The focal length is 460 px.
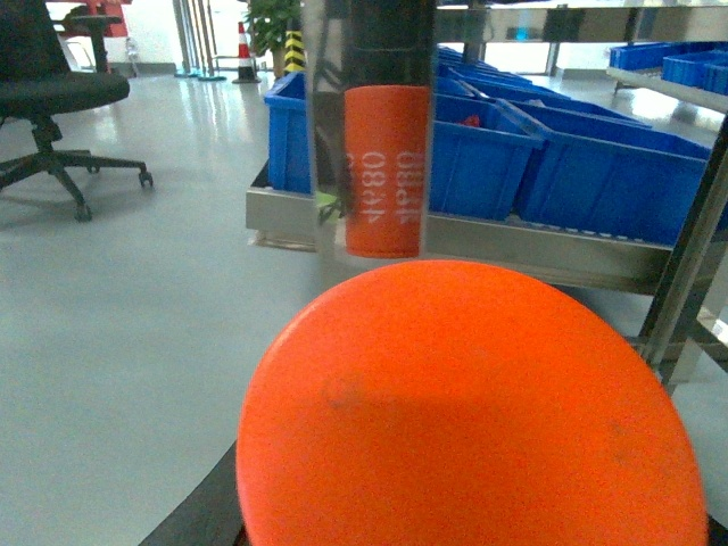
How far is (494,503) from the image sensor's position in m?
0.061

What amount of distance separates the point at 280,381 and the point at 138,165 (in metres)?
2.119

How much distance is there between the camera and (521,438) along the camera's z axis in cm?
6.5

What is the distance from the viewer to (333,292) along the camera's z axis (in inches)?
3.27

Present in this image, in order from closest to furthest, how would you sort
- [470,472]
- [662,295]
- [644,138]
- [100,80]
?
[470,472] < [662,295] < [644,138] < [100,80]

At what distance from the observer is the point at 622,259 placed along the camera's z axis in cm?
86.4

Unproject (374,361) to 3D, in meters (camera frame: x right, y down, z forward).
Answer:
(0.000, 0.013, 0.072)

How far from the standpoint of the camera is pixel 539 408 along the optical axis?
6.7cm

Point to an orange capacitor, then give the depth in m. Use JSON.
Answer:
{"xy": [466, 410], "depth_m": 0.067}

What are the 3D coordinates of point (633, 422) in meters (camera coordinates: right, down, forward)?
(0.039, 0.021, 0.067)

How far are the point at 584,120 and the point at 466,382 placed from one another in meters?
1.225

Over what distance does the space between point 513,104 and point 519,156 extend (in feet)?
1.163

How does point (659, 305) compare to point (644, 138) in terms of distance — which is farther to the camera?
point (644, 138)

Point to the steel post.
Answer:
[328, 137]

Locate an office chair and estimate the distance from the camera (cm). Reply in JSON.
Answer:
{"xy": [57, 91], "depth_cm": 146.1}

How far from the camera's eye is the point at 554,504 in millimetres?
61

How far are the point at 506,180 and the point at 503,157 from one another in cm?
4.4

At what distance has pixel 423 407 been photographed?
0.067 meters

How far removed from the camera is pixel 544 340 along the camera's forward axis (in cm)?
7.4

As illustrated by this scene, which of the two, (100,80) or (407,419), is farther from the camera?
(100,80)
